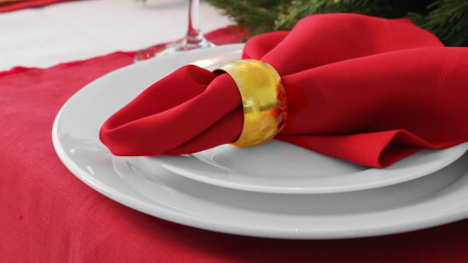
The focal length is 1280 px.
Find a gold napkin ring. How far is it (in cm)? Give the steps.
Position in the image: (258, 101)
Opposite edges: (250, 59), (265, 141)
Size in the image = sqrt((265 - 250)**2 + (141 - 59)**2) = 83 px
Actual size ~ 5.1 cm
Depth = focal length * actual size / size in the image = 1280 * 5.1 / 83 = 78.7 cm
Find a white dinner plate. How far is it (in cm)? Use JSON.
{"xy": [300, 167], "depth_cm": 77.6}
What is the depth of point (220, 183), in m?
0.751
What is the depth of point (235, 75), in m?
0.784
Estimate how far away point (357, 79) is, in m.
0.800
